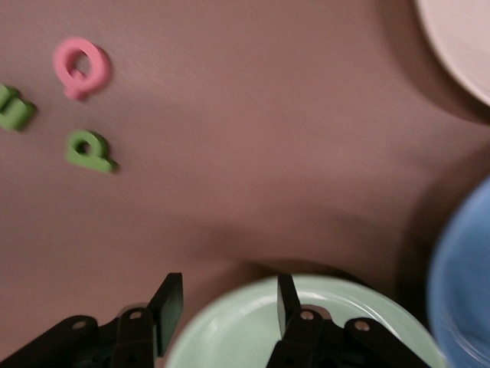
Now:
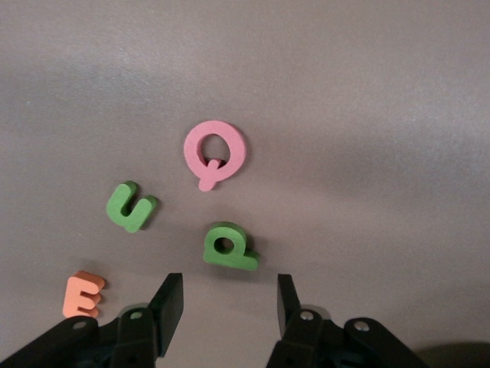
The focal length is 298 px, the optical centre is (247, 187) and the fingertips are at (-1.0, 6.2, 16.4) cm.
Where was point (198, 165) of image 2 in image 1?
[65, 75]
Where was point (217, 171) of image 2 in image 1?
[81, 82]
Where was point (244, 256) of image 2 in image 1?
[100, 159]
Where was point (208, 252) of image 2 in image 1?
[70, 153]
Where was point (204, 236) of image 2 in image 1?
[67, 139]
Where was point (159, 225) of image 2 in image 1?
[31, 126]
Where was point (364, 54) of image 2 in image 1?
out of view
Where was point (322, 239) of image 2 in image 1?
[169, 150]
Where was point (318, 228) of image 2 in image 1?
[164, 140]
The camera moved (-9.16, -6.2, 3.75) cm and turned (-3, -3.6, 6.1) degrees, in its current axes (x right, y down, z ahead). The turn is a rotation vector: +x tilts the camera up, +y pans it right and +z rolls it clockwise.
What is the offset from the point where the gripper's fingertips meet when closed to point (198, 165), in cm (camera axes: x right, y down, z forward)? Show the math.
Match in image 1: (65, 75)
Lens distortion: small
Without the rotation = (65, 75) rotated by (3, 3.6, -6.1) degrees = (75, 80)
Disparity in x = 75 - 198 = -123 px
Pixels from centre = 75 - 247 = -172 px
Depth = (focal length * move right - pixels from centre * move ahead) / disparity = (298 * (-9.16) - (-172) * 3.75) / (-123) = (-2729.68 - (-645)) / (-123) = -2084.68 / (-123) = 16.9 cm
Right of the camera = (x - centre x) * depth / focal length = (198 - 247) * 16.9 / 298 = -2.8 cm
Down from the camera = (y - centre y) * depth / focal length = (165 - 187) * 16.9 / 298 = -1.2 cm
Offset = (right, down, depth) - fingertips = (-2.8, -1.2, 16.9) - (-1.0, 6.2, 16.4) = (-1.8, -7.4, 0.5) cm
Would the fingertips close on that exact spot? no
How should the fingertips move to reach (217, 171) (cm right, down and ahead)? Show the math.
Match in image 1: (81, 82)
Lens distortion: small
Without the rotation = (81, 82) rotated by (3, 3.6, -6.1) degrees = (91, 85)
Disparity in x = 91 - 217 = -126 px
Pixels from centre = 91 - 247 = -156 px
Depth = (focal length * move right - pixels from centre * move ahead) / disparity = (298 * (-9.16) - (-156) * 3.75) / (-126) = (-2729.68 - (-585)) / (-126) = -2144.68 / (-126) = 17.0 cm
Right of the camera = (x - centre x) * depth / focal length = (217 - 247) * 17.0 / 298 = -1.7 cm
Down from the camera = (y - centre y) * depth / focal length = (171 - 187) * 17.0 / 298 = -0.9 cm
Offset = (right, down, depth) - fingertips = (-1.7, -0.9, 17.0) - (-1.0, 6.2, 16.4) = (-0.7, -7.1, 0.6) cm
Would the fingertips close on that exact spot? no
